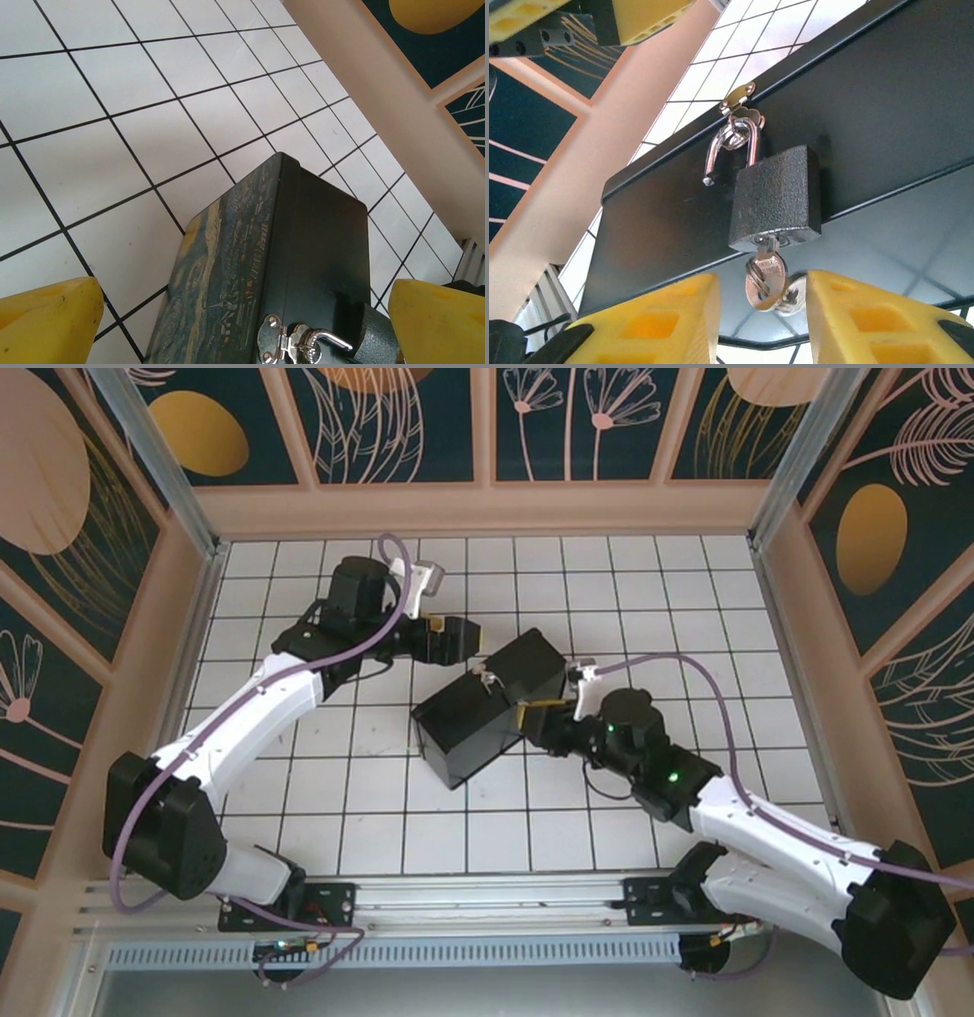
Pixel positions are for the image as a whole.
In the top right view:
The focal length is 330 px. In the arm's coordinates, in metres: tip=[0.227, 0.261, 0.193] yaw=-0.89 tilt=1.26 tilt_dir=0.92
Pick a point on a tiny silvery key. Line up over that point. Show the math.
Tiny silvery key: at (767, 275)
Where the gripper would land: (769, 293)
Error right in the image ≈ 0.000 m
Error up in the image ≈ 0.005 m
Image right, in the arm's axes = (cos(yaw), sin(yaw)) = (cos(-0.89), sin(-0.89)) = (0.629, -0.777)
Image up, in the arm's axes = (-sin(yaw), cos(yaw)) = (0.777, 0.629)
Move = error right * image right + error up * image up = 0.000 * (0.629, -0.777) + 0.005 * (0.777, 0.629) = (0.004, 0.003) m
New position = tip + move = (0.227, 0.261) + (0.004, 0.003) = (0.231, 0.264) m
Distance to move = sqrt(0.004^2 + 0.003^2) = 0.005 m
Lined up before moving (within 0.02 m)? 0.005 < 0.02, so yes
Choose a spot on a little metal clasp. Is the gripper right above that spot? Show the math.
Little metal clasp: at (738, 123)
Where the gripper would land: (769, 293)
Error right in the image ≈ -0.008 m
Error up in the image ≈ 0.072 m
Image right, in the arm's axes = (cos(yaw), sin(yaw)) = (cos(-0.89), sin(-0.89)) = (0.629, -0.777)
Image up, in the arm's axes = (-sin(yaw), cos(yaw)) = (0.777, 0.629)
Move = error right * image right + error up * image up = -0.008 * (0.629, -0.777) + 0.072 * (0.777, 0.629) = (0.051, 0.052) m
New position = tip + move = (0.227, 0.261) + (0.051, 0.052) = (0.278, 0.313) m
Distance to move = sqrt(0.051^2 + 0.052^2) = 0.073 m
Lined up (within 0.02 m)? 0.073 >= 0.02, so no
